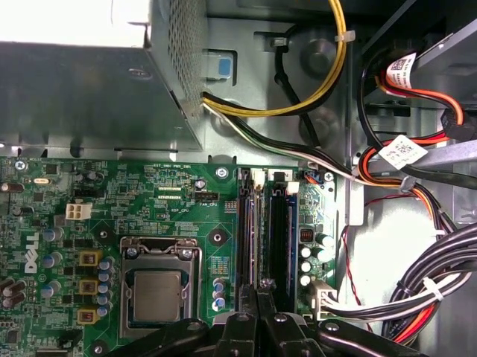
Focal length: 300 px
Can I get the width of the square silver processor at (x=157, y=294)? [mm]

31 millimetres

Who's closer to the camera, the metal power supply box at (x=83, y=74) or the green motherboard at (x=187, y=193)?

the metal power supply box

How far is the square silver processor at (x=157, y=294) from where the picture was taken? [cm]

18.9 centimetres

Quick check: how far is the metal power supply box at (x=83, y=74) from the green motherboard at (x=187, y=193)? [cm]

13.0 centimetres

